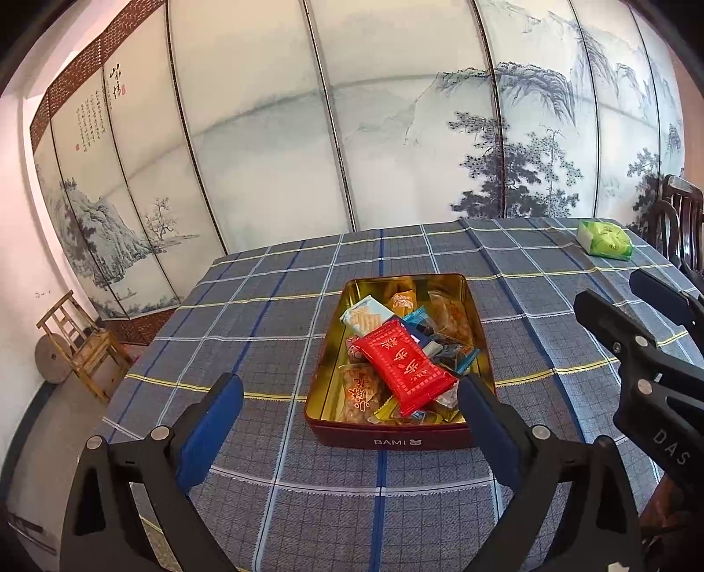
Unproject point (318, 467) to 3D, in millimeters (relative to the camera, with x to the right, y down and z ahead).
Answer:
(-31, 164, 228)

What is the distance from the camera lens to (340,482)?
0.211 m

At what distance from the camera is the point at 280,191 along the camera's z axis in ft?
2.631

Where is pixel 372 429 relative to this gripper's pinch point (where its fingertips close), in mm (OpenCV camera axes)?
(19, 75, 80)

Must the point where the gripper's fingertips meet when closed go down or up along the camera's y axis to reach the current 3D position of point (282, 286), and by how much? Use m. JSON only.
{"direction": "up", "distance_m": 0.061}

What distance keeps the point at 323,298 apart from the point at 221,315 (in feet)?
0.685

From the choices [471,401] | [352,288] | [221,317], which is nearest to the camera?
[471,401]

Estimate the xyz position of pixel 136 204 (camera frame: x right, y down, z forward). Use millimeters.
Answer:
(-983, -435, 900)

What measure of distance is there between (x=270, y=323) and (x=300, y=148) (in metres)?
0.568

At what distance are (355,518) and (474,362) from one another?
0.687ft

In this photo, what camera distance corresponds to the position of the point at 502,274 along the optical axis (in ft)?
1.390

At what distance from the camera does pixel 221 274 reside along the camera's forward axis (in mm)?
665

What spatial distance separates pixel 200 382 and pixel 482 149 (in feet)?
2.933

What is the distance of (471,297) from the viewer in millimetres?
320

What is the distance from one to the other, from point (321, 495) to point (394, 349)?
0.167 meters

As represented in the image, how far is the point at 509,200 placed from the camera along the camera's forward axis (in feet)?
2.379

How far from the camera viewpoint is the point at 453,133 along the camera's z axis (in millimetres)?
638

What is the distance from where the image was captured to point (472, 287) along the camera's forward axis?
1.368 ft

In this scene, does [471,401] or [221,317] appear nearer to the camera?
[471,401]

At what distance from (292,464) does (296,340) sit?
0.633 ft

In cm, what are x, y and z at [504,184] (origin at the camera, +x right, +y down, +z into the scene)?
(48.3, -36.1, 69.8)

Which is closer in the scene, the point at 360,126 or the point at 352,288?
the point at 352,288

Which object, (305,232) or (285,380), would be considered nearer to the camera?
(285,380)

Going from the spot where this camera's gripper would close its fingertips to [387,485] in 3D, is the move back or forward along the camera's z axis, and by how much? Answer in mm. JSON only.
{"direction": "forward", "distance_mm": 70}

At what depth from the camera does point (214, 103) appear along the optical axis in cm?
62.1

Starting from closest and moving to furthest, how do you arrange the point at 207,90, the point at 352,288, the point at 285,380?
the point at 285,380, the point at 352,288, the point at 207,90

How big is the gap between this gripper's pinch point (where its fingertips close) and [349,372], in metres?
0.168
